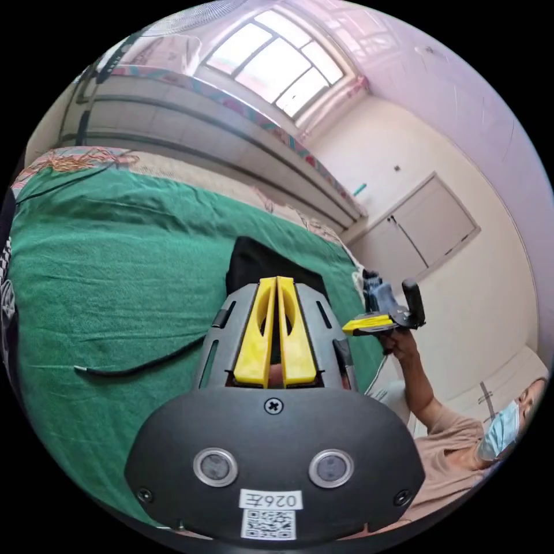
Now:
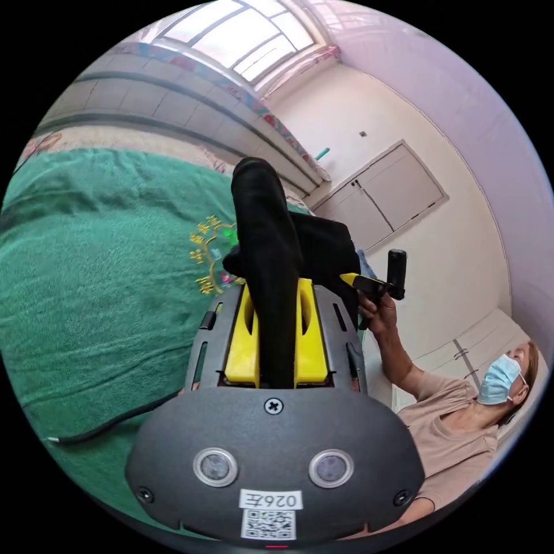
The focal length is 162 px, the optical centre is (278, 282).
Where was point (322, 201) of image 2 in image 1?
[359, 236]
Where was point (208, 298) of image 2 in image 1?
hidden
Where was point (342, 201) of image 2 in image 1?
[378, 236]
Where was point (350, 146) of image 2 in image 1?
[386, 181]
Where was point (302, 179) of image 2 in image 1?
[340, 215]
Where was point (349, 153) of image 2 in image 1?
[385, 188]
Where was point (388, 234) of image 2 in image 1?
[422, 269]
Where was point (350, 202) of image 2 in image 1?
[386, 238]
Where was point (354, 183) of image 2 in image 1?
[390, 218]
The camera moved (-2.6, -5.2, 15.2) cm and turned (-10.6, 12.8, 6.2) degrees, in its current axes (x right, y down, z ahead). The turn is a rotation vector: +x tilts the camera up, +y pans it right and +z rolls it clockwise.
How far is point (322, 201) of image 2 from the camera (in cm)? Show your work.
Match in image 1: (359, 236)
Lens distortion: too large to triangulate
Depth by eye ≈ 295.2 cm
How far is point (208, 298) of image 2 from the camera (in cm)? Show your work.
Match in image 1: hidden, so can't triangulate
Depth by eye ≈ 28.7 cm
